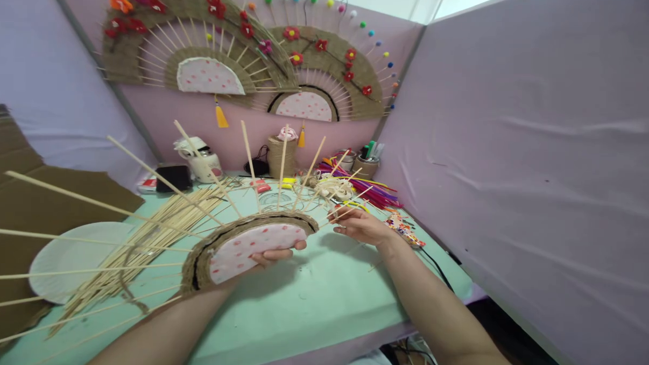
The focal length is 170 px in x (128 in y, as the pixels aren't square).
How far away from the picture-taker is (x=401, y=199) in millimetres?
576

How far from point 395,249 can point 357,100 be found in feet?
1.810

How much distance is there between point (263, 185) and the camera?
1.873ft

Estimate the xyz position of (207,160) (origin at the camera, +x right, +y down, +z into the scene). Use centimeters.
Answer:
(-35.7, -8.8, 49.8)

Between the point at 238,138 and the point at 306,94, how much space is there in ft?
0.907

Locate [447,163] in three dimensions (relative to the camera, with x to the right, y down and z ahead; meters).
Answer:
(0.303, -0.063, 0.435)

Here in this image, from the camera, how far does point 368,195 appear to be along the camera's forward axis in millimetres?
592

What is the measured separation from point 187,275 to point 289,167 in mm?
506

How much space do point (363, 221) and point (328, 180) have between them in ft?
0.883

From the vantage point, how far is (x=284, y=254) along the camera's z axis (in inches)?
9.97

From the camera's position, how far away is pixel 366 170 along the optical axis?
673 mm

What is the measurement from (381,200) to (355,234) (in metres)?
0.240

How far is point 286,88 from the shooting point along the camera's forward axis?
0.451m

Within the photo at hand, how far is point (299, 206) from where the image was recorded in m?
0.513

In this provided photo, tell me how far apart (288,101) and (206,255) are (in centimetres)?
51.9

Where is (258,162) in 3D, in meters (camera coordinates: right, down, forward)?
(-0.253, -0.101, 0.638)

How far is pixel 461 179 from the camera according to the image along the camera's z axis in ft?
1.329

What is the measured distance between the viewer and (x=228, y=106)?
0.474m
